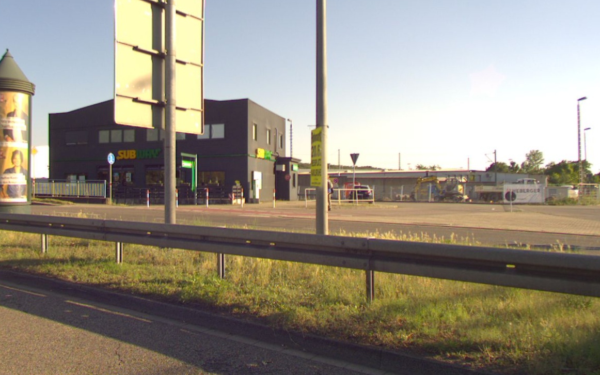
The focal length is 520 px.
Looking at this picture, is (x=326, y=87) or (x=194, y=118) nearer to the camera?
(x=326, y=87)

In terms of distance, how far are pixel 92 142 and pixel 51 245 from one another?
3273 centimetres

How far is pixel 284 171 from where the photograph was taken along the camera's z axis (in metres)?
43.7

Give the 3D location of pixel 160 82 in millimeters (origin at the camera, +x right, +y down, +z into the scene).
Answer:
(-2789, -2041, 10006)

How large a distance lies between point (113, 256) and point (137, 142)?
104 feet

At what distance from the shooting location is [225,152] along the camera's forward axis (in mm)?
37019

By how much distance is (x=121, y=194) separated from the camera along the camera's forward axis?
124ft

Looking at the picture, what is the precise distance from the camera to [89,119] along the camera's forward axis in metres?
39.8

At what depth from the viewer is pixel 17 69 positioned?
604 inches

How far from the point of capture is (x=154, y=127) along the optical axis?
385 inches

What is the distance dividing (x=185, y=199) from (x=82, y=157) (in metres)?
9.93

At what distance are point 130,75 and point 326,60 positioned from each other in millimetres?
3707

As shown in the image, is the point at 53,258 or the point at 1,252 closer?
the point at 53,258

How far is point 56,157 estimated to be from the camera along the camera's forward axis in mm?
40497

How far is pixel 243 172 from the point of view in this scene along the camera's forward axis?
36672 mm

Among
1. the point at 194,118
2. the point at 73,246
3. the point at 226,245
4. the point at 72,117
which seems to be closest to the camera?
the point at 226,245

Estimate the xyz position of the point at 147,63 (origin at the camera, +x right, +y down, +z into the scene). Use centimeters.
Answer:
(-297, -234, 967)

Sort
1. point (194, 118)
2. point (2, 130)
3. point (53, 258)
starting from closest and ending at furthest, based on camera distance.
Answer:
1. point (53, 258)
2. point (194, 118)
3. point (2, 130)

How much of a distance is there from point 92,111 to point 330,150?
119ft

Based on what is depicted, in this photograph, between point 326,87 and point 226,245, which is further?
point 326,87

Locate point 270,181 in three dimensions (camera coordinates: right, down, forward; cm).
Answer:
(-248, -49, 4254)

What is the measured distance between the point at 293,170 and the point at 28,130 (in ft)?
99.9

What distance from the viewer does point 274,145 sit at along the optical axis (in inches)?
1711
